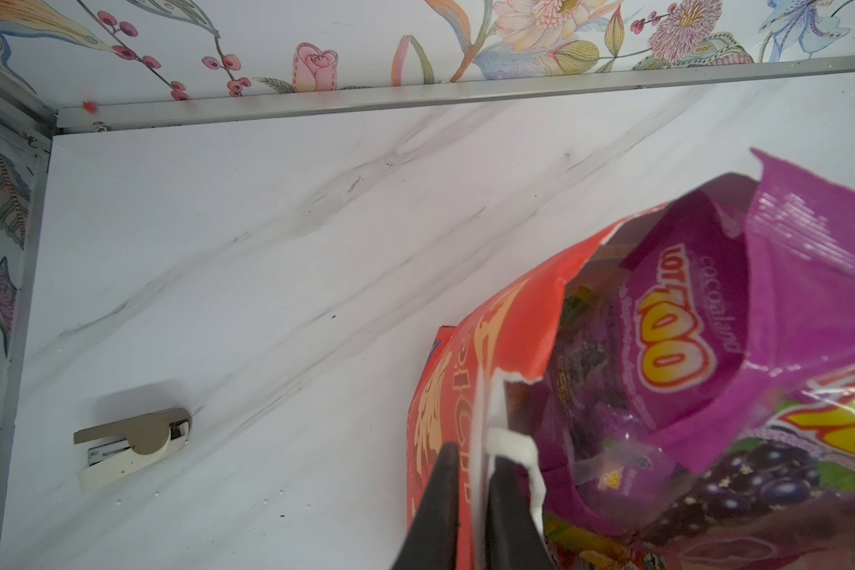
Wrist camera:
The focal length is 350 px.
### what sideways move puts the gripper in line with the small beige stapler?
Left 9.0 in

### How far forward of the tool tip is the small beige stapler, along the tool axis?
~4.4 in

